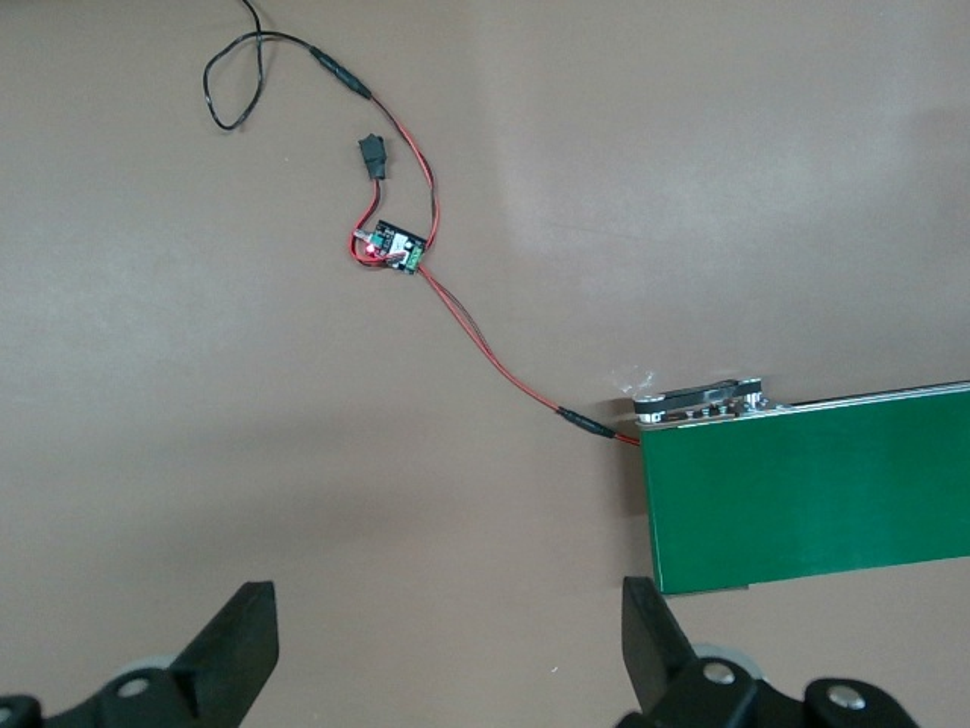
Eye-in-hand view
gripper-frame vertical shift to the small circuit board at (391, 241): 15 cm up
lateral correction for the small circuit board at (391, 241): 8 cm to the left
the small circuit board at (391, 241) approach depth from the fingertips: 39 cm
